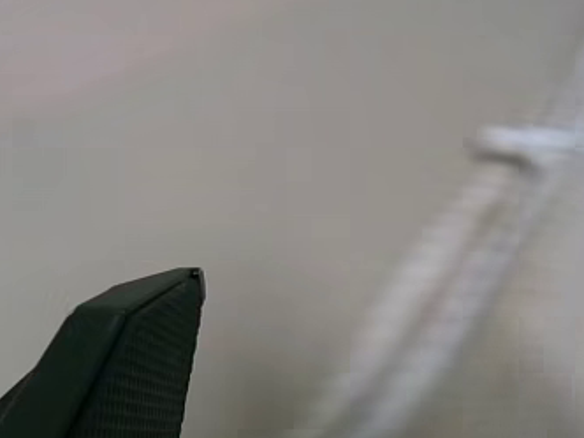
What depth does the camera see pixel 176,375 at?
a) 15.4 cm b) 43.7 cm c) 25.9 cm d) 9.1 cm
d
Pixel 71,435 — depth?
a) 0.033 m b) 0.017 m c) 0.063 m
c
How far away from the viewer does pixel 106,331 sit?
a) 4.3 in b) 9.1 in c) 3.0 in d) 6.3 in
c
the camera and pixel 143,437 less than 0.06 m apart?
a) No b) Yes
a
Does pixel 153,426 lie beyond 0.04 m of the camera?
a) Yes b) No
a
